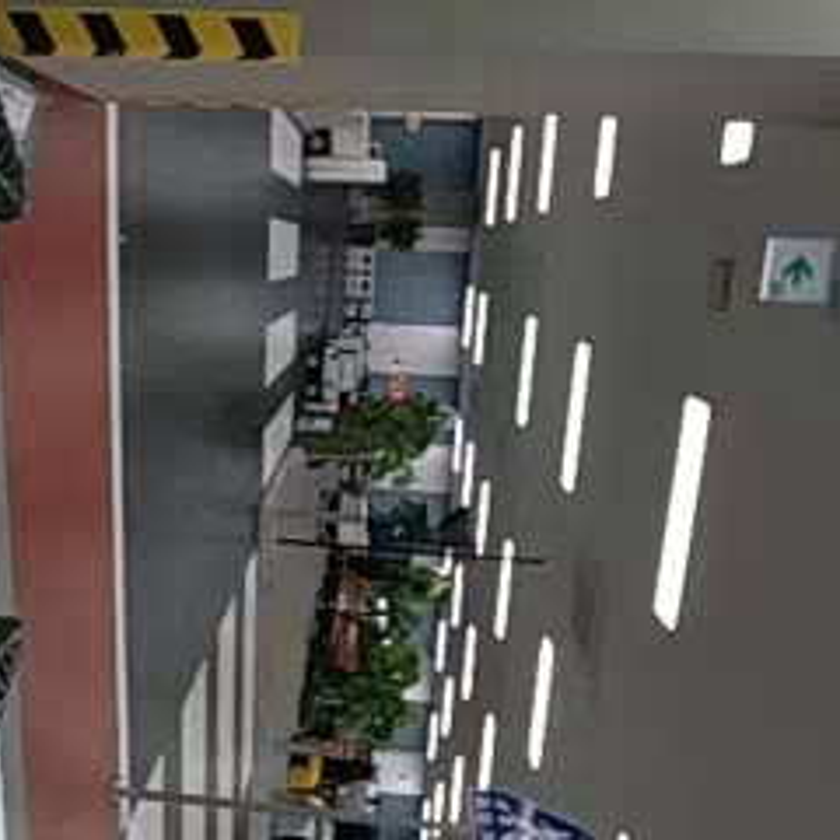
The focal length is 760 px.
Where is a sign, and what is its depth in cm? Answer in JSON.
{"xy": [799, 257], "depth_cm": 269.6}
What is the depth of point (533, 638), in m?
7.375
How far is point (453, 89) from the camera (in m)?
2.193
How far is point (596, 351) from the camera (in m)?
5.925
